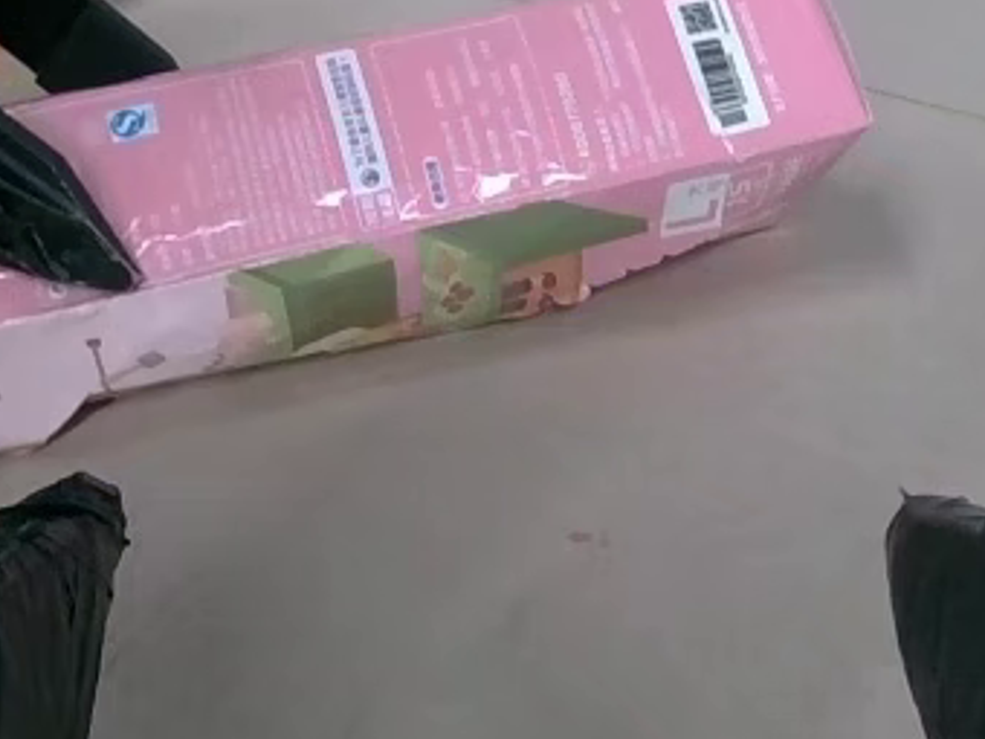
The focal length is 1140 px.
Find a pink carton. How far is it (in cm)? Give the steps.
Position in the image: (407, 186)
Opposite edges: (219, 69), (281, 358)
Span in the image = sqrt((281 - 219)^2 + (358 - 69)^2) = 296 px
True span ≈ 6.4 cm
Depth = focal length * true span / span in the image = 1140 * 6.4 / 296 = 24.6 cm
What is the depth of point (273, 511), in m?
0.23
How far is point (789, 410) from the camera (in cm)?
23.9
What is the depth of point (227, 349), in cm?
25.5
